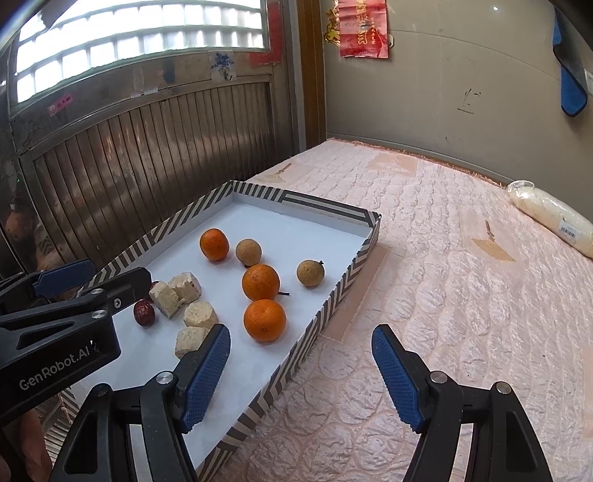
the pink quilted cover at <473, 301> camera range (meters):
0.188
